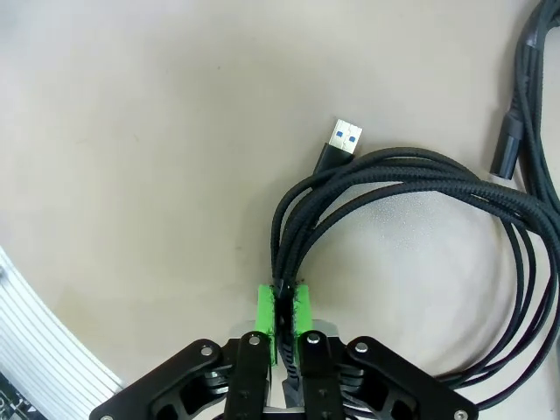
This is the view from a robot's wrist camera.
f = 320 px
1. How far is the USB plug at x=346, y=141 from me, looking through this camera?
14.1 centimetres from the camera.
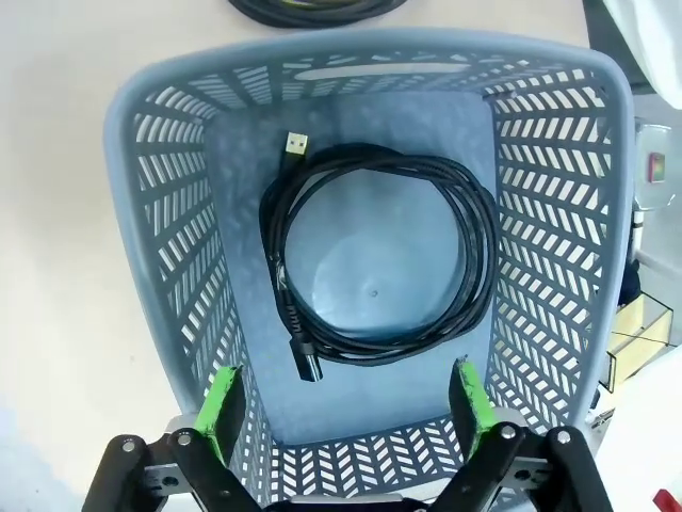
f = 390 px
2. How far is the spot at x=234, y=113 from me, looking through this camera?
22.6 centimetres from the camera.
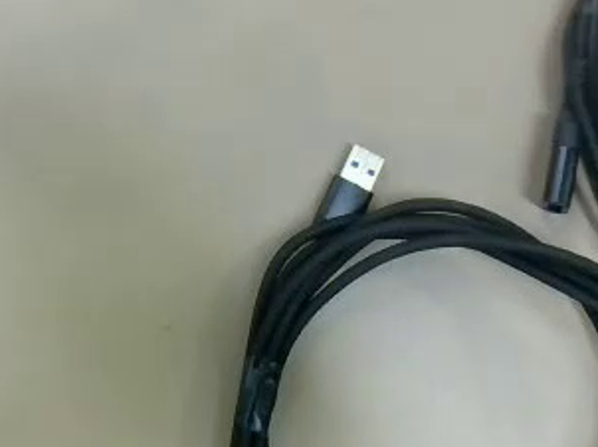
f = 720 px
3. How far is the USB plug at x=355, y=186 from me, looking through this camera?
23.9 centimetres from the camera.
